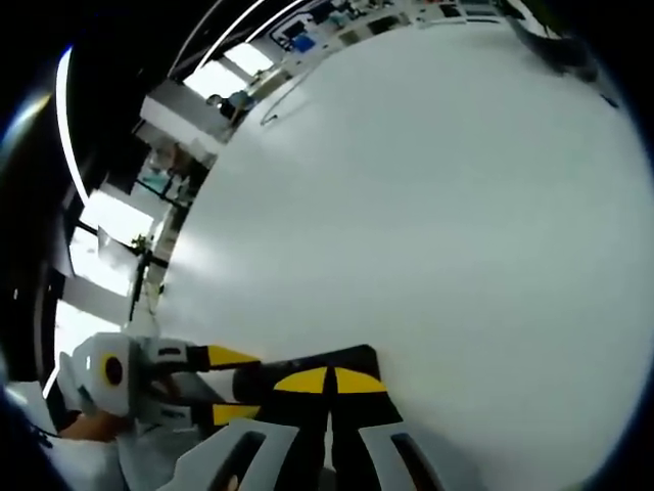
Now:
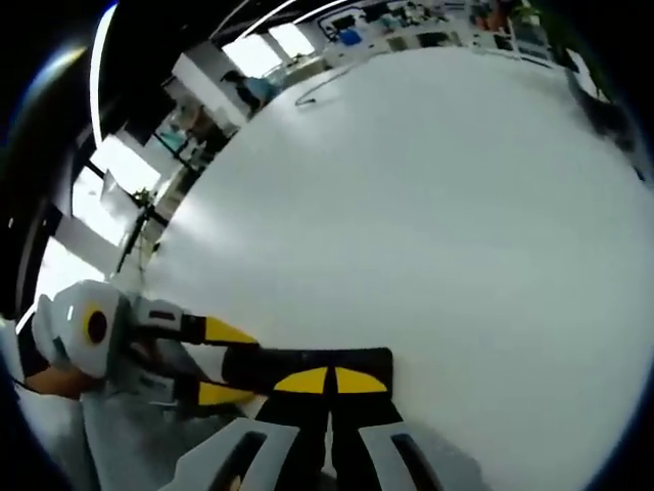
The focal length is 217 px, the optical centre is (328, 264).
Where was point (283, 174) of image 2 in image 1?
[263, 192]
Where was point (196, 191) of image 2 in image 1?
[188, 227]
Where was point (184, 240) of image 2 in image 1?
[185, 278]
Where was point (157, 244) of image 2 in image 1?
[162, 287]
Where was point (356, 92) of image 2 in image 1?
[317, 95]
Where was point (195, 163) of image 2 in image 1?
[183, 199]
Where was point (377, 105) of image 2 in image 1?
[339, 103]
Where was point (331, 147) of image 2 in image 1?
[302, 155]
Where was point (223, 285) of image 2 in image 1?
[227, 313]
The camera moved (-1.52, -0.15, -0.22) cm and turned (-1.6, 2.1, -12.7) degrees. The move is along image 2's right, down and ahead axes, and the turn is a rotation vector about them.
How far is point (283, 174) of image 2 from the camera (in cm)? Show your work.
Same point in image 1: (263, 192)
Lens distortion: too large to triangulate
Depth ≈ 31.0 cm
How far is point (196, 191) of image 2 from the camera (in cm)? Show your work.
Same point in image 1: (188, 227)
Lens distortion: too large to triangulate
Depth ≈ 59.5 cm
